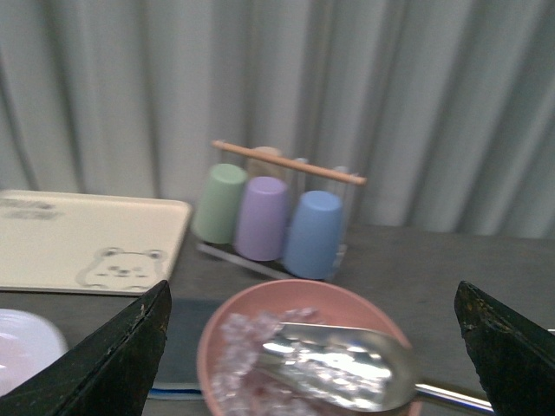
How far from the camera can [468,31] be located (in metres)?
0.58

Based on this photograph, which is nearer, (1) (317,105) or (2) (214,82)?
(2) (214,82)

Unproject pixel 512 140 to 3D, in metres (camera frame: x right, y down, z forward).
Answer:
(0.460, -0.140, 0.670)

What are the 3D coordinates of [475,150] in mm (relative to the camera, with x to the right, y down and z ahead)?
(383, -120, 665)

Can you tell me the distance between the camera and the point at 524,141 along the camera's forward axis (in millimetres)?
657

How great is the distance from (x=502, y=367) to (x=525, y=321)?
0.040ft

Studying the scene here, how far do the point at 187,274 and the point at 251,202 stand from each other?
6.66 inches

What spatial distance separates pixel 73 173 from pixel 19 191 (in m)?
0.12

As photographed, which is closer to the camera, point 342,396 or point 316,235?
point 342,396

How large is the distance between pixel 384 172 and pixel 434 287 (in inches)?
10.15

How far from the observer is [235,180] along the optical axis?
49.3cm

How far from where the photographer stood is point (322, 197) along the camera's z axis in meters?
0.47

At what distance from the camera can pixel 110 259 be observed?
551 millimetres

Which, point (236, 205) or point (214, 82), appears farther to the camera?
point (214, 82)

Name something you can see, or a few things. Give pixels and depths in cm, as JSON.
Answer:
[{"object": "plate", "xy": [26, 342], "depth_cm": 38.4}, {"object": "pink bowl", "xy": [261, 303], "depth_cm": 39.1}]

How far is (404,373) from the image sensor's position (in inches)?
11.87

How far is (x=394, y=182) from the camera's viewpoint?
0.72 meters

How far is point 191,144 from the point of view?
2.133 feet
